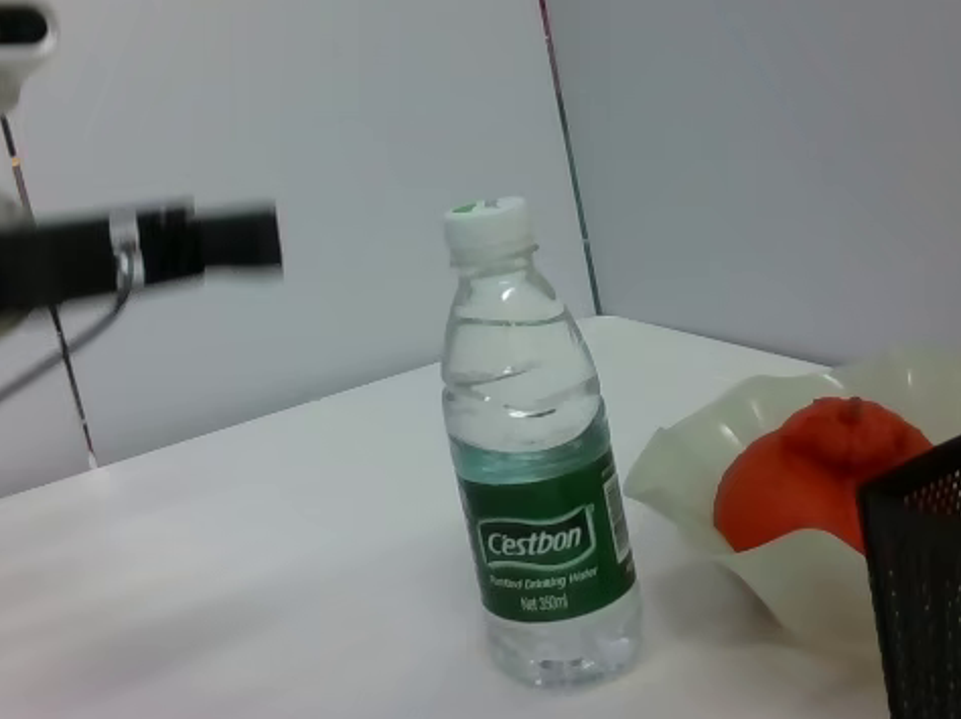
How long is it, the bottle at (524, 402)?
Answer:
around 17.6 centimetres
